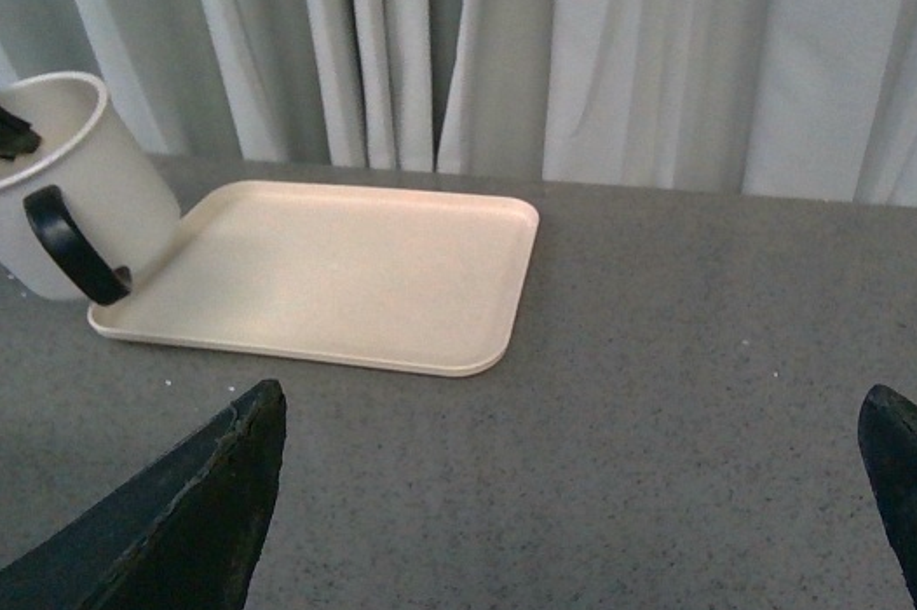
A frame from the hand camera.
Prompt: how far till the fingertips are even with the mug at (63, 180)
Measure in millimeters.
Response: Approximately 276 millimeters

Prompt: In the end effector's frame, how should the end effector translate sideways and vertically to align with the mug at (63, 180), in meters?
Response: Left 0.263 meters, then down 0.090 meters

